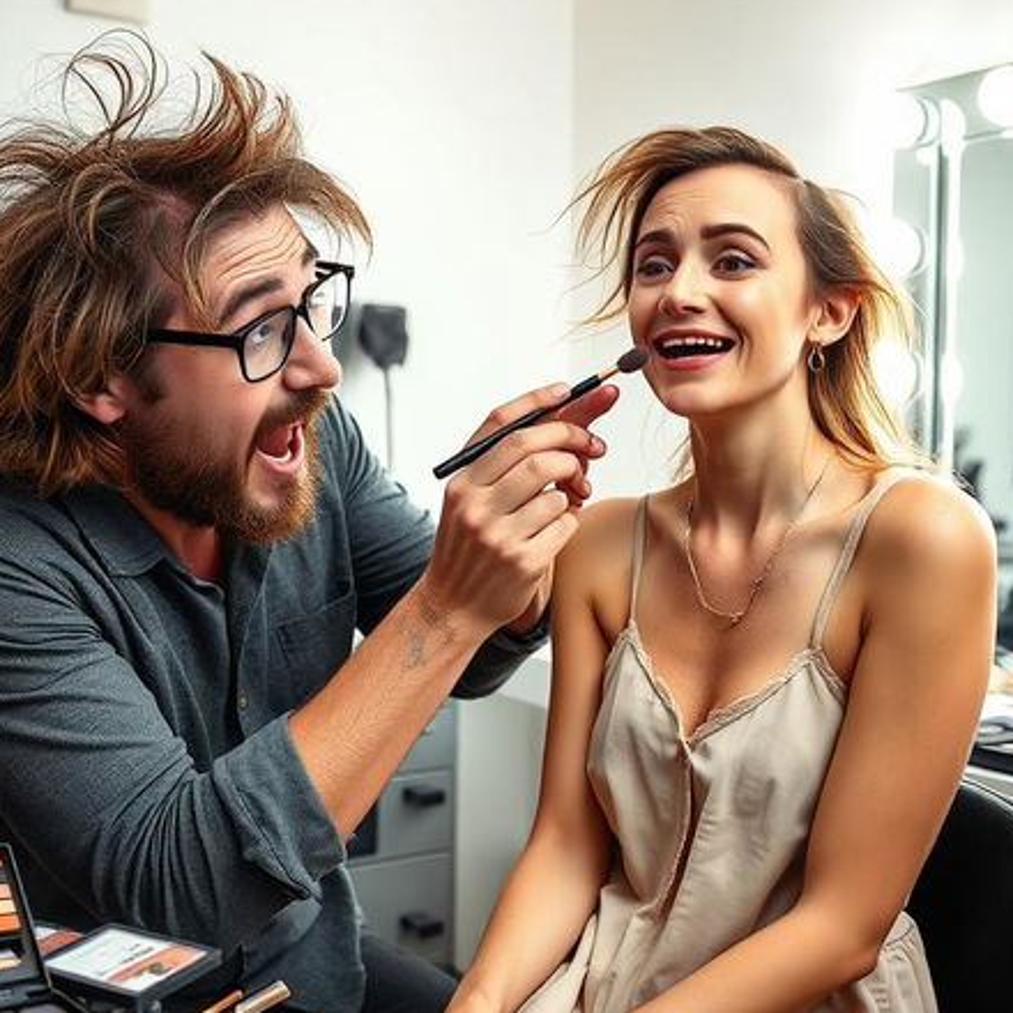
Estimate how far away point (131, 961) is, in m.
0.728
